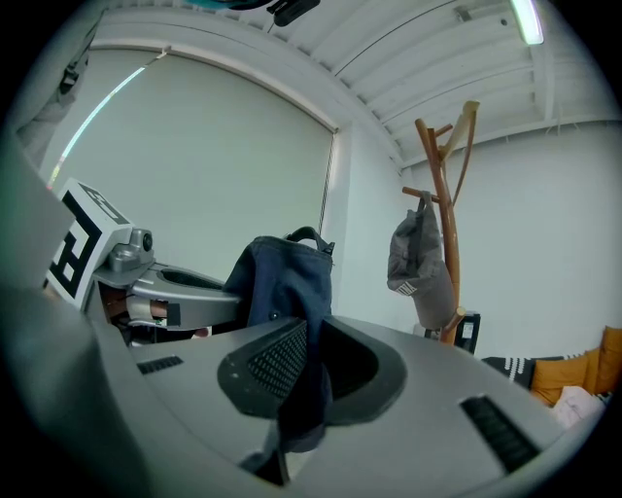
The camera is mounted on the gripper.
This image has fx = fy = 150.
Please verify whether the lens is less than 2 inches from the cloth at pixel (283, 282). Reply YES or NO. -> NO
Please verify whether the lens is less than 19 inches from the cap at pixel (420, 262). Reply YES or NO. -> YES
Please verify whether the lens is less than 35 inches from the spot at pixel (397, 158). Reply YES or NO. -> NO
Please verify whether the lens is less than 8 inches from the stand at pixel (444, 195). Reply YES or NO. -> NO
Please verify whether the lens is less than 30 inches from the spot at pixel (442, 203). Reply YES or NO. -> YES
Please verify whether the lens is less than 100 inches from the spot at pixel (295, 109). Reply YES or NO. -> YES
